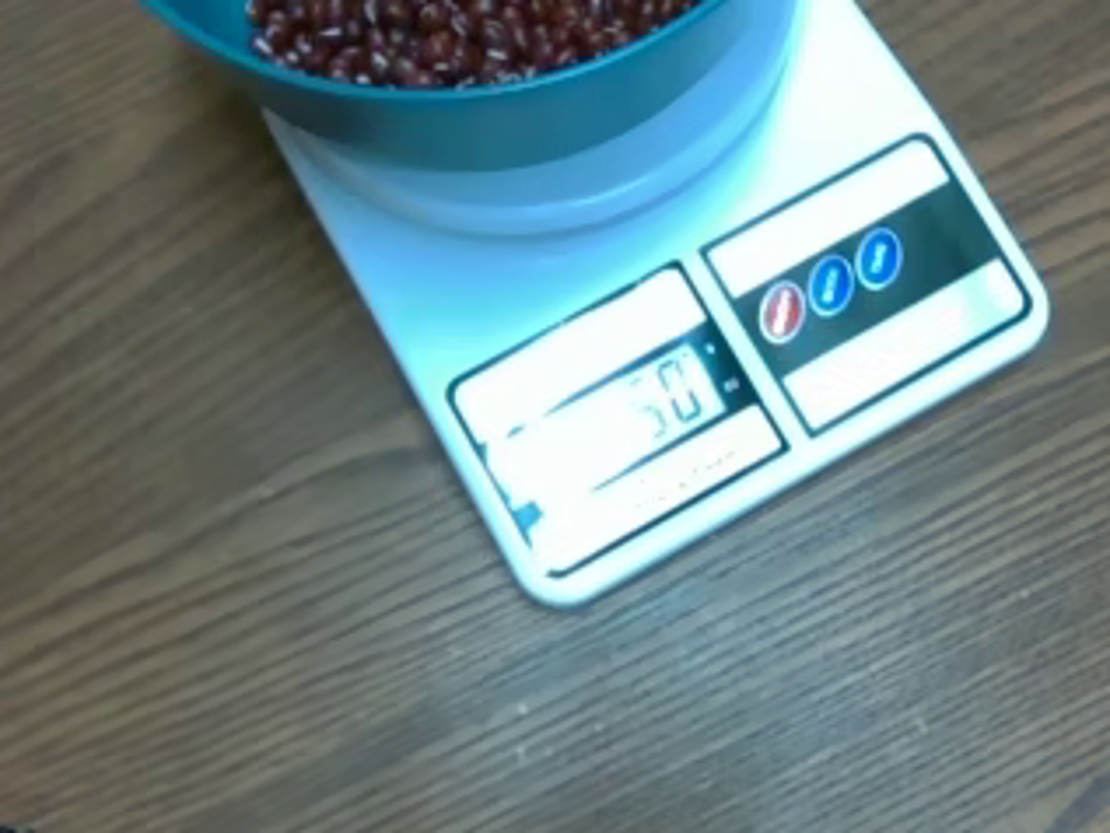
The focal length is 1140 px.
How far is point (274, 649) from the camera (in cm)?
28.8
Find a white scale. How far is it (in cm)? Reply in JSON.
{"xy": [677, 309], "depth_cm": 28.4}
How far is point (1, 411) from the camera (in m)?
0.307
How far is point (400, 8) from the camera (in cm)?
26.9
